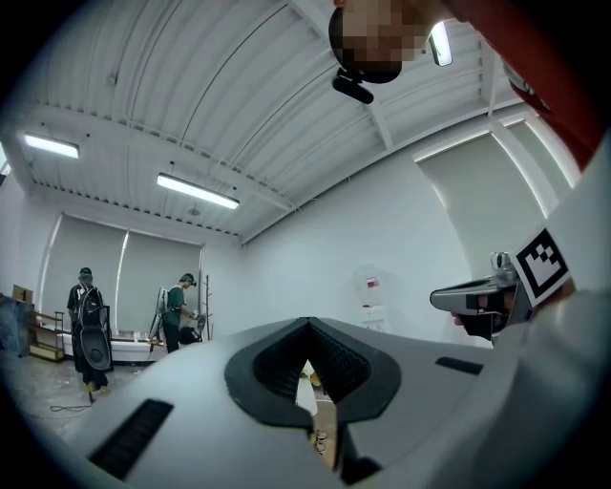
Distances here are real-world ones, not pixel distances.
The distance of the point at column 339, row 245 from the point at column 365, row 261 is about 1.5ft.
The distance separating the point at column 315, row 165 and the point at column 226, row 159 is roughly 4.3ft.
The point at column 315, row 165 lies at roughly 6.8ft from the camera.
